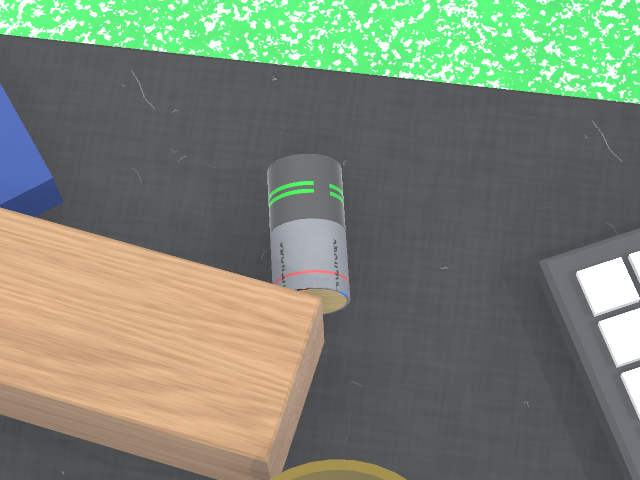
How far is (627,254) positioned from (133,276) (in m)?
0.17

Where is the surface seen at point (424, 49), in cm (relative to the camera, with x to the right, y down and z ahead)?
(9.0, -16.5, 133.6)

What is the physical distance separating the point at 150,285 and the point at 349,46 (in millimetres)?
870

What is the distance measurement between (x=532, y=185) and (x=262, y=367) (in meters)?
0.13

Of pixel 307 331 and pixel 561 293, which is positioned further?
pixel 561 293

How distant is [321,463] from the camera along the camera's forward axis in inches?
16.94

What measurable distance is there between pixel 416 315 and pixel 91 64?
155mm

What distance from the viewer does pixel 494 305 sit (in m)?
0.53

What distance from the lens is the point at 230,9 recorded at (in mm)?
1356

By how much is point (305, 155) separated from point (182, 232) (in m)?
0.05

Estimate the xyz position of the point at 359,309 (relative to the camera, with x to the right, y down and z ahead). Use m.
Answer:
(0.014, 0.024, 0.533)

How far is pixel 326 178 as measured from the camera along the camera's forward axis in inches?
20.76

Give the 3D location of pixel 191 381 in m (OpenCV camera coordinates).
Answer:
(-0.040, 0.044, 0.479)

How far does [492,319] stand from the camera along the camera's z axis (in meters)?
0.53

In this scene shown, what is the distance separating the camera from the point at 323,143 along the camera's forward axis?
0.56 m

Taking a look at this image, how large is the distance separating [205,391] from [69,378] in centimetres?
4.3

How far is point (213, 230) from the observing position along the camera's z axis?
21.51 inches

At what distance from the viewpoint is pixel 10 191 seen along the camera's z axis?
0.53 meters

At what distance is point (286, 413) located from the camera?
1.580 feet
